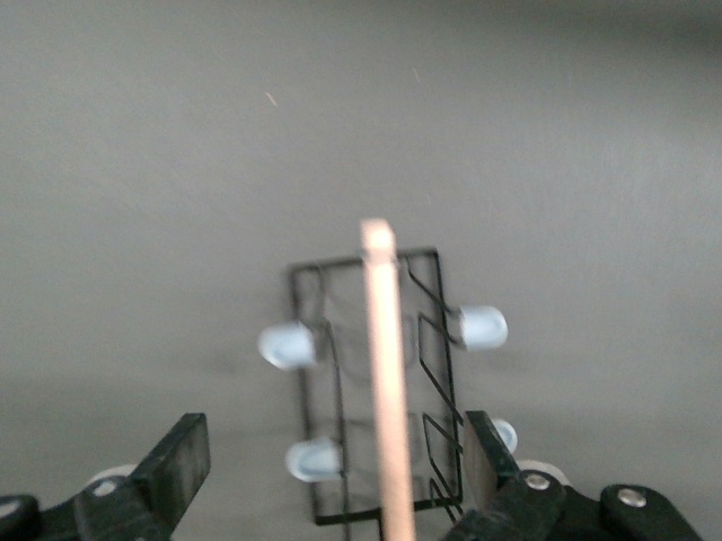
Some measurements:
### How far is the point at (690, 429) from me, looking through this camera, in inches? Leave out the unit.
16.1

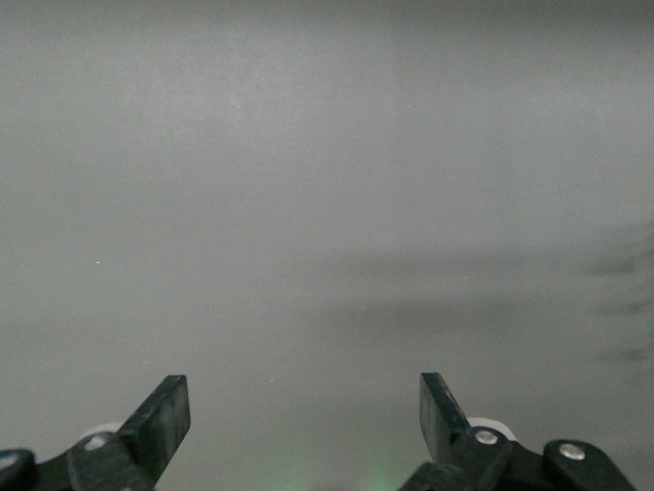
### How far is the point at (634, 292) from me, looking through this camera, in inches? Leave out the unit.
23.3

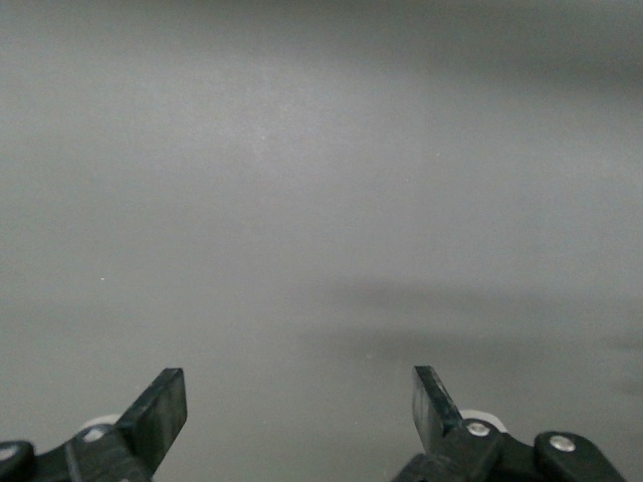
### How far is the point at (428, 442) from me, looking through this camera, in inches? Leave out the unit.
5.1

